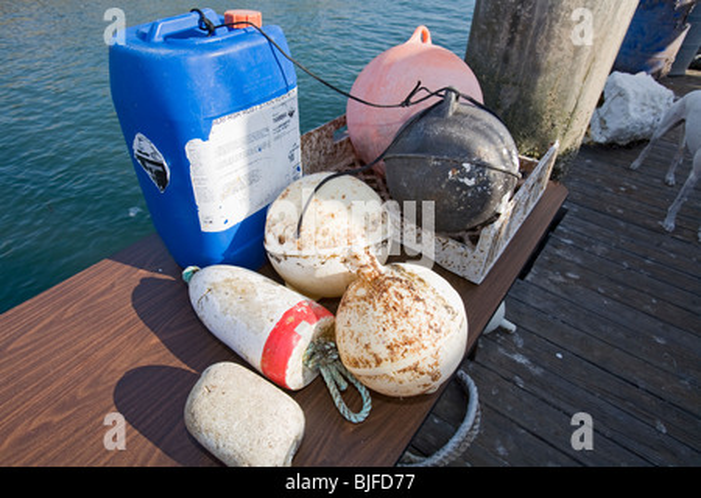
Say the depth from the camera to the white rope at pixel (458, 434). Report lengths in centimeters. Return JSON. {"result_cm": 99.0}
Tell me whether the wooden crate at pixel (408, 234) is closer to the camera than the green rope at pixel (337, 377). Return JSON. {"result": false}
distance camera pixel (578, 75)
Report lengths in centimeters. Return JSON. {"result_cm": 117.9}
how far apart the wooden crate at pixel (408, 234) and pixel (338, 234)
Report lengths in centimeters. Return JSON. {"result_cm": 17.2}
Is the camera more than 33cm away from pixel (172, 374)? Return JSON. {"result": true}
